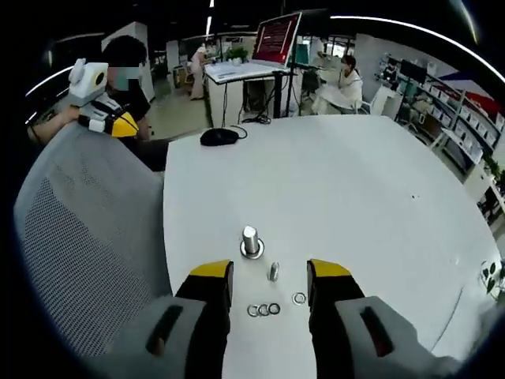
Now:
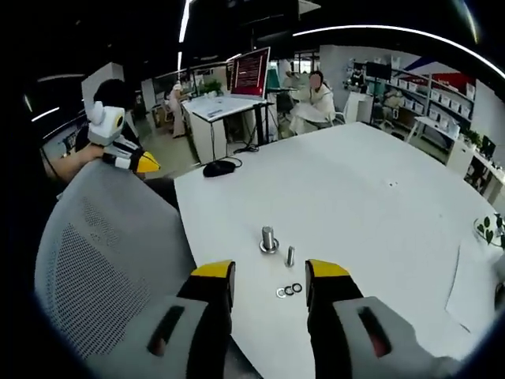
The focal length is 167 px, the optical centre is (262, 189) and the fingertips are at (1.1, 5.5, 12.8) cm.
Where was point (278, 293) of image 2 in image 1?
[252, 311]
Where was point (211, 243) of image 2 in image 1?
[188, 229]
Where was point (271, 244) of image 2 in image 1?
[255, 248]
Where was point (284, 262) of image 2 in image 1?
[266, 274]
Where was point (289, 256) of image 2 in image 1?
[272, 270]
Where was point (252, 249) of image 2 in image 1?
[232, 247]
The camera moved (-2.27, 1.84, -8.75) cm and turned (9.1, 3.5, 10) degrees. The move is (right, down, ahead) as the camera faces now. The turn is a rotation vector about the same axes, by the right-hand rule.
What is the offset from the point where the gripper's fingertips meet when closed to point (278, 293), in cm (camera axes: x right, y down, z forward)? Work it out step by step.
In image 1: (252, 311)
Lens distortion: too large to triangulate
Depth ≈ 24.6 cm
Right of the camera ≈ 2.8 cm
Down from the camera ≈ 17.9 cm
Offset = (right, down, depth) − fingertips = (2.8, 17.9, 24.6) − (1.1, 5.5, 12.8) = (1.7, 12.4, 11.8) cm
Between the fingers? no
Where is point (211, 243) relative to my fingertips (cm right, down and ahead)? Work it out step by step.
In image 1: (188, 229)
Lens distortion: small
With the camera's turn undone = (188, 229) rotated by (-9.1, -3.5, -10) degrees = (182, 275)
Shift in y = 275 − 243 = 32 px
Pixels from centre = 275 − 189 = 86 px
Depth = (focal length × move down − pixels from centre × move ahead) / shift = (167 × 1.84 − 86 × (-8.75)) / 32 = (307.28 − (-752.5)) / 32 = 1059.78 / 32 = 33.1 cm
Right of the camera ≈ -10.9 cm
Down from the camera ≈ 11.6 cm
Offset = (right, down, depth) − fingertips = (-10.9, 11.6, 33.1) − (1.1, 5.5, 12.8) = (-12.0, 6.1, 20.3) cm
Between the fingers? no
